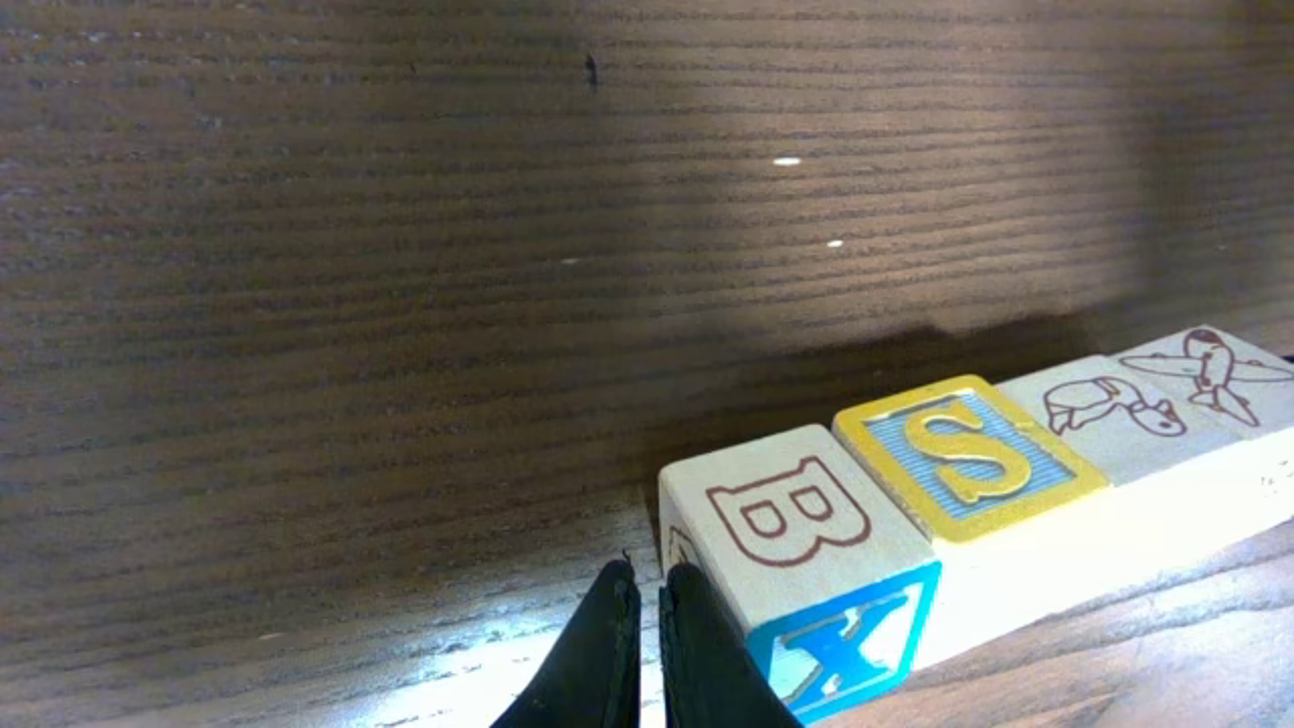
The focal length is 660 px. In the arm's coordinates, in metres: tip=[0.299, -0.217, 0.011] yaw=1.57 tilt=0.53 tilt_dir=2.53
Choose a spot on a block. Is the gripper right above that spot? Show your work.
Block: at (815, 557)
Going straight down, the gripper lands at: (608, 555)
Error right in the image ≈ 0.019 m
Error up in the image ≈ 0.009 m
Image right, in the arm's axes = (cos(yaw), sin(yaw)) = (cos(1.57), sin(1.57)) = (0.001, 1.000)
Image up, in the arm's axes = (-sin(yaw), cos(yaw)) = (-1.000, 0.001)
Move = error right × image right + error up × image up = 0.019 × (0.001, 1.000) + 0.009 × (-1.000, 0.001) = (-0.009, 0.019) m
New position = tip + move = (0.299, -0.217) + (-0.009, 0.019) = (0.290, -0.198) m
Length of the move = √((-0.009)² + 0.019²) = 0.021 m
Lined up (within 0.02 m)? 0.021 ≥ 0.02, so no
